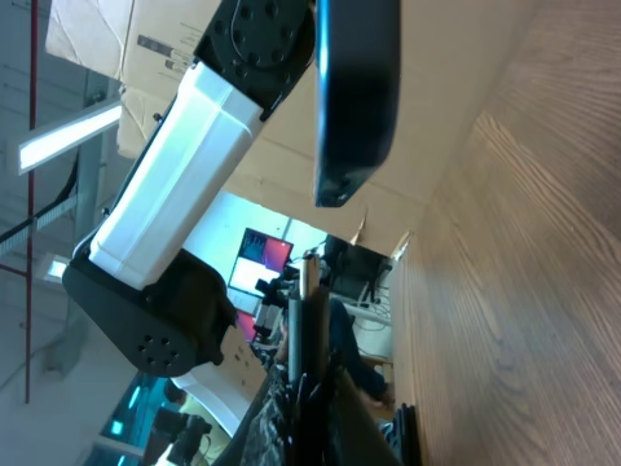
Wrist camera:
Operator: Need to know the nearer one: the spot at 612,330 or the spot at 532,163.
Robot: the spot at 612,330
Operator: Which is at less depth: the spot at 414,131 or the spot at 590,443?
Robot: the spot at 590,443
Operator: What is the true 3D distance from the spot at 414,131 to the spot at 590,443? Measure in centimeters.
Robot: 63.7 cm
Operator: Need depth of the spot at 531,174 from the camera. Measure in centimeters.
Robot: 52.1 cm
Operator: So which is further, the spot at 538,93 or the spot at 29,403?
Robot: the spot at 29,403
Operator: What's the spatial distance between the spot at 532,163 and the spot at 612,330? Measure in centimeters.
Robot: 27.0 cm
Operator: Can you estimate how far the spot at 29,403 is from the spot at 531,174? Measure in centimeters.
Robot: 523.1 cm
